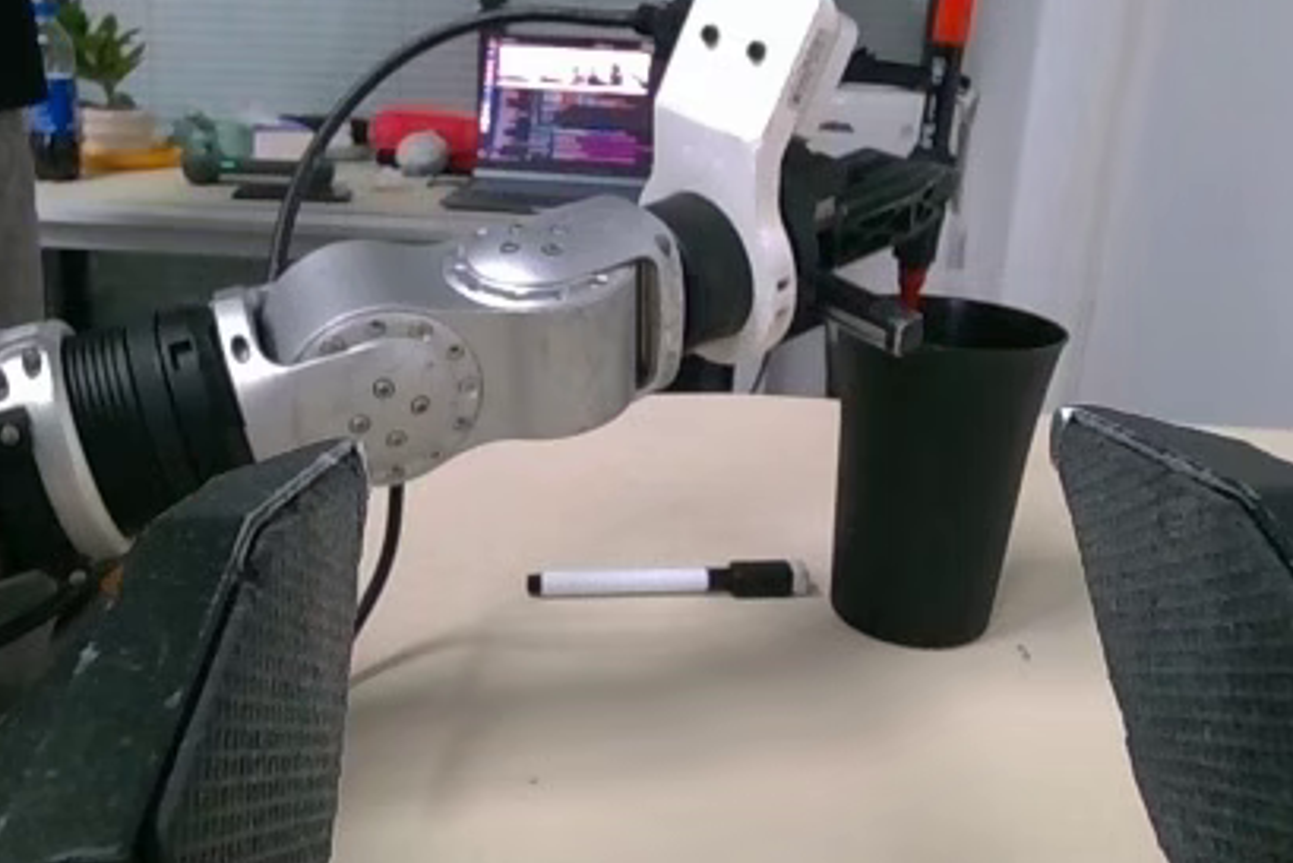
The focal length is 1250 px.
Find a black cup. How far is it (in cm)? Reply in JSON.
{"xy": [937, 418], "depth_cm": 40.6}
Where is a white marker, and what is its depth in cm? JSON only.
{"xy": [747, 576], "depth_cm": 47.4}
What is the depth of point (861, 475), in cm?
43.6
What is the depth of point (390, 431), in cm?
33.1
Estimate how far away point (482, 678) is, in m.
0.409
